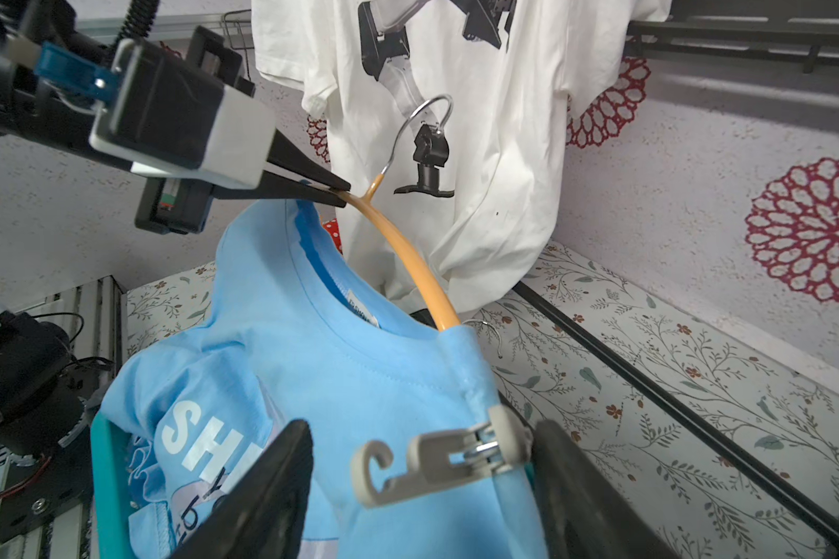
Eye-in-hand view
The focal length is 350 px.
Operator: Tell me if the whitish clothespin at (x=502, y=449) is further right than the fingers.
(a) Yes
(b) No
Robot: a
Operator: Tell me if the teal basket at (x=110, y=441) is further right than the fingers.
(a) No
(b) Yes
Robot: a
Operator: Tell me if the blue t-shirt at (x=351, y=369) is further right than the fingers.
(a) No
(b) Yes
Robot: a
Operator: How much reach is still needed along the approach axis to get level with the blue t-shirt at (x=351, y=369)?
(a) 3 inches
(b) 9 inches
(c) 15 inches
(d) 5 inches
Robot: a
Operator: How far is the teal basket at (x=110, y=441) beyond where the jaws currently end, along the gripper axis?
(a) 3 inches
(b) 10 inches
(c) 5 inches
Robot: c
Operator: what is distance of the whitish clothespin at (x=502, y=449) to the camera
(a) 8 inches
(b) 2 inches
(c) 4 inches
(d) 17 inches
Robot: c
